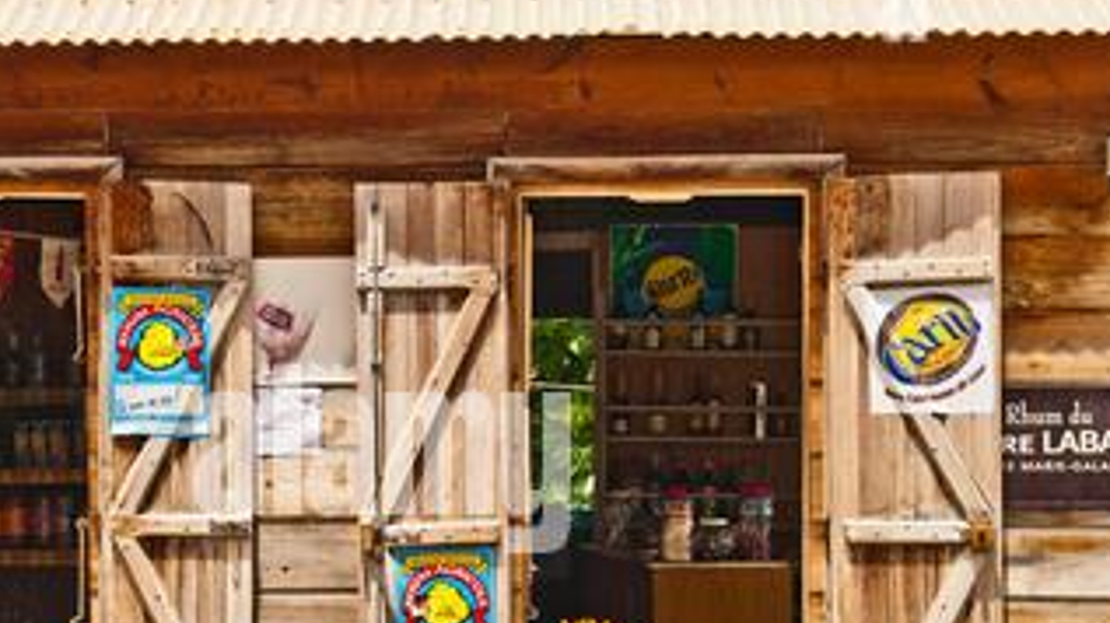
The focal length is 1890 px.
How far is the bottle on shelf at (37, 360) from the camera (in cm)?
1193.0
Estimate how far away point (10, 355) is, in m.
12.016
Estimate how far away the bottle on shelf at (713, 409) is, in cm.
1244.5
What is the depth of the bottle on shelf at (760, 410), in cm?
1241.4
